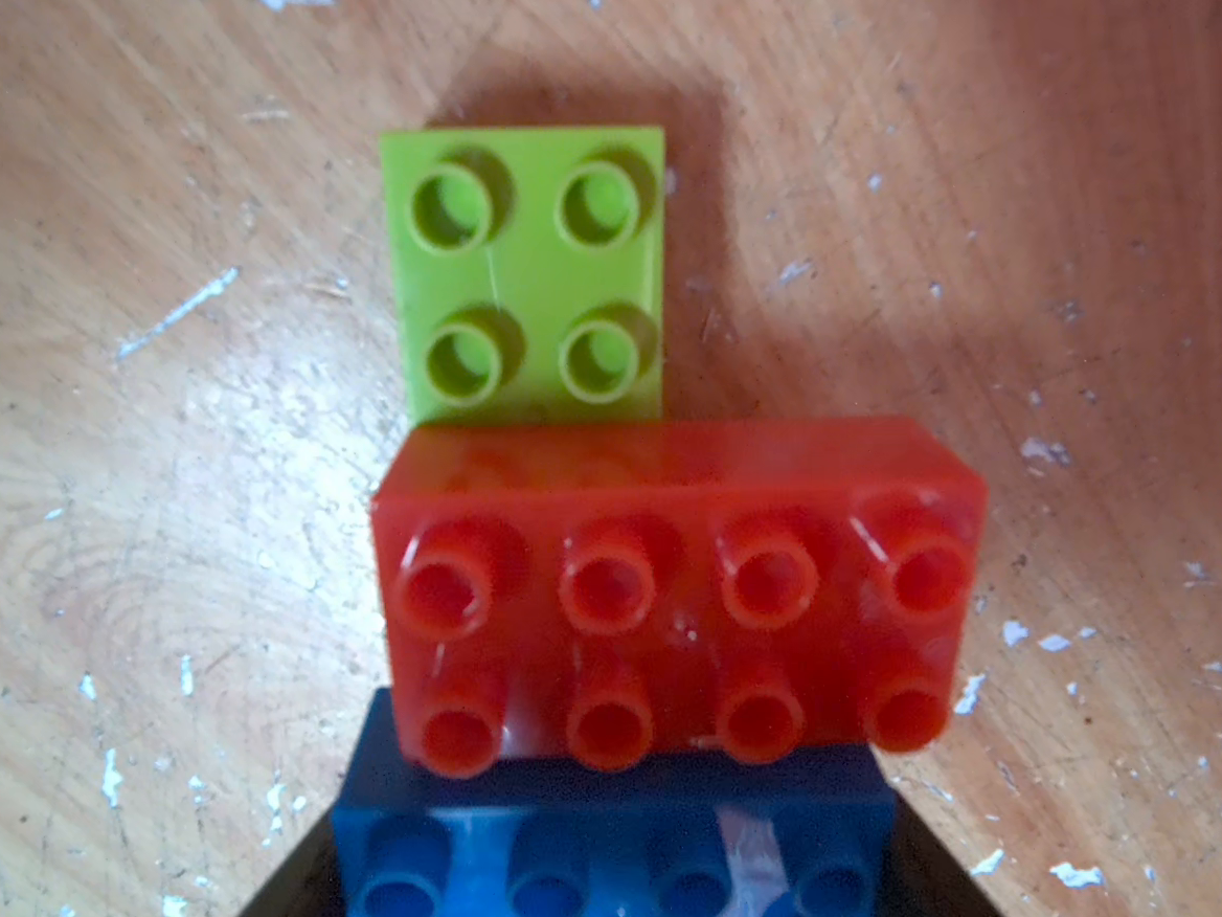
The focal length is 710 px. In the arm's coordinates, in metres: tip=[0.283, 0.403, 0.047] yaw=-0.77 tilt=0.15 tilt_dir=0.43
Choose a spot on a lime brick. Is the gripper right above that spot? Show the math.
Lime brick: at (524, 215)
Where the gripper would land: (614, 675)
Error right in the picture ≈ -0.011 m
Error up in the picture ≈ 0.074 m
Picture right, in the arm's axes = (cos(yaw), sin(yaw)) = (cos(-0.77), sin(-0.77)) = (0.718, -0.696)
Picture up, in the arm's axes = (-sin(yaw), cos(yaw)) = (0.696, 0.718)
Move = error right × picture right + error up × picture up = -0.011 × (0.718, -0.696) + 0.074 × (0.696, 0.718) = (0.044, 0.061) m
New position = tip + move = (0.283, 0.403) + (0.044, 0.061) = (0.327, 0.464) m
Length of the move = √(0.044² + 0.061²) = 0.075 m
Lined up (within 0.02 m)? 0.075 ≥ 0.02, so no
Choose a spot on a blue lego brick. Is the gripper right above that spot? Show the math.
Blue lego brick: at (551, 886)
Where the gripper would land: (614, 675)
Error right in the picture ≈ -0.008 m
Error up in the picture ≈ 0.007 m (measured parallel to the ground, though from here the point appears below the landing spot)
Picture right, in the arm's axes = (cos(yaw), sin(yaw)) = (cos(-0.77), sin(-0.77)) = (0.718, -0.696)
Picture up, in the arm's axes = (-sin(yaw), cos(yaw)) = (0.696, 0.718)
Move = error right × picture right + error up × picture up = -0.008 × (0.718, -0.696) + 0.007 × (0.696, 0.718) = (-0.001, 0.011) m
New position = tip + move = (0.283, 0.403) + (-0.001, 0.011) = (0.282, 0.414) m
Length of the move = √((-0.001)² + 0.011²) = 0.011 m
Lined up (within 0.02 m)? 0.011 < 0.02, so yes
